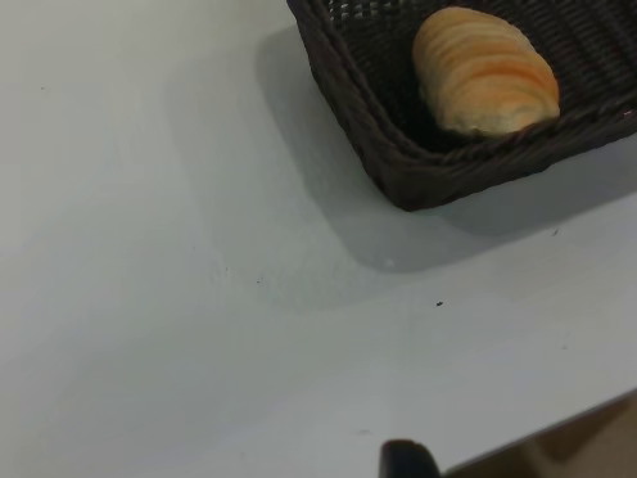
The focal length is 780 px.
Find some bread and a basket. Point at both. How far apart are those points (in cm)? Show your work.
Bread: pixel (488, 84), depth ≈ 44.0 cm
Basket: pixel (610, 50), depth ≈ 53.5 cm
Gap across the image ≈ 11.9 cm
Depth gap = 53.5 - 44.0 = 9.5 cm
Distance = √(gap across the image² + depth gap²) = √(11.9² + 9.5²) = 15.2 cm
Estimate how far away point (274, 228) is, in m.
0.487
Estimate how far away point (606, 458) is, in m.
1.285
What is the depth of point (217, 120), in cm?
52.0
